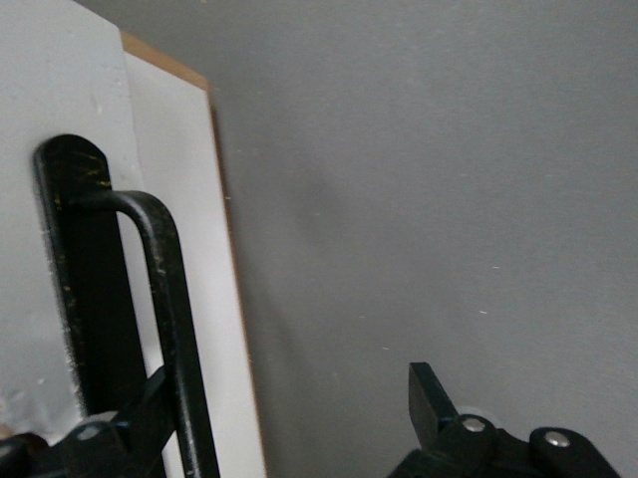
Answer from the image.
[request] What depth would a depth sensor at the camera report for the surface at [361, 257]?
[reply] 0.278 m.
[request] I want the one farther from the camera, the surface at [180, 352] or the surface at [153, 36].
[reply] The surface at [153, 36].
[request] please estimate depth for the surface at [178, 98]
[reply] 0.244 m.
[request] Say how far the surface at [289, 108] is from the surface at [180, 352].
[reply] 0.202 m.
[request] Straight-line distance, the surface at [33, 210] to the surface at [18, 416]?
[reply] 0.067 m.
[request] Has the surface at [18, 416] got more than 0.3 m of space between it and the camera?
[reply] No.
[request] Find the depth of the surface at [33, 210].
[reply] 0.131 m.
